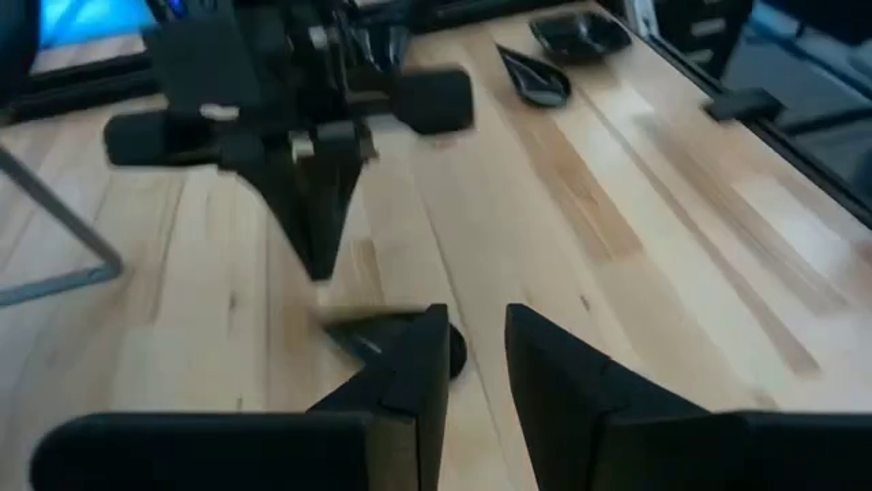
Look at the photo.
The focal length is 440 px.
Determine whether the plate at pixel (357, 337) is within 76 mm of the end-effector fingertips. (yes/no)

No.

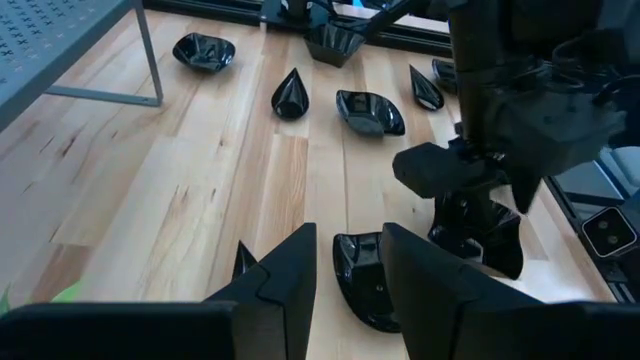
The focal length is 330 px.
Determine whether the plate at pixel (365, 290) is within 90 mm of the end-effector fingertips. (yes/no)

No.

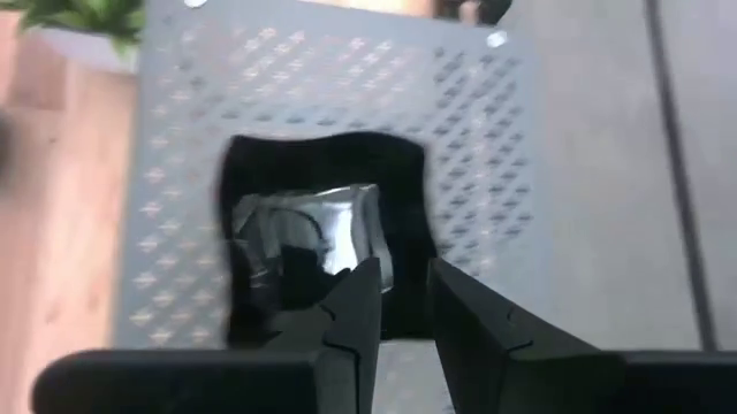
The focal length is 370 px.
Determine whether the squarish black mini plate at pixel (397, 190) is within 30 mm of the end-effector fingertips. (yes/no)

No.

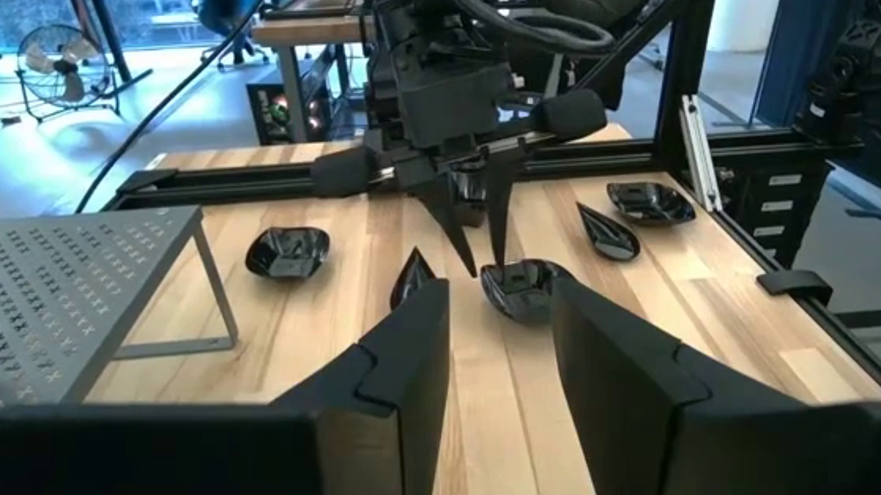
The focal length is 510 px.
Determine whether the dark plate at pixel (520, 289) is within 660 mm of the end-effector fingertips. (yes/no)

Yes.

